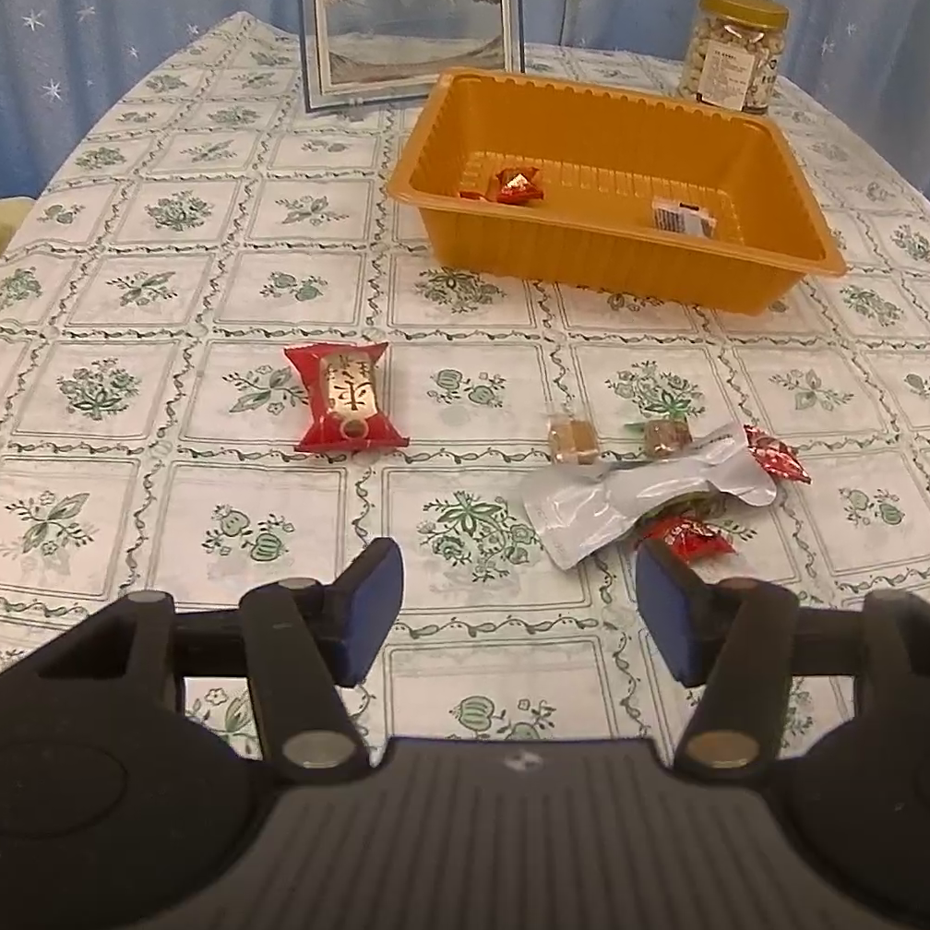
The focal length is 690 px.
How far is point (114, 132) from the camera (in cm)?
51.5
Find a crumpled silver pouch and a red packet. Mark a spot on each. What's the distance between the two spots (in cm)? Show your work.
Crumpled silver pouch: pixel (652, 493), depth ≈ 28.8 cm
Red packet: pixel (345, 398), depth ≈ 29.9 cm
Difference across the image ≈ 14.0 cm
Depth difference = 29.9 - 28.8 = 1.1 cm
Straight-line distance = √(difference across the image² + depth difference²) = √(14.0² + 1.1²) = 14.0 cm
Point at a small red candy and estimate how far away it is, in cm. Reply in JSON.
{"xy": [518, 185], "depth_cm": 47.3}
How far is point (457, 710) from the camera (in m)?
0.232
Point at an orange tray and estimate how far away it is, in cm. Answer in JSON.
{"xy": [780, 166], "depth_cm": 46.3}
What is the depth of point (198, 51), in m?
0.655
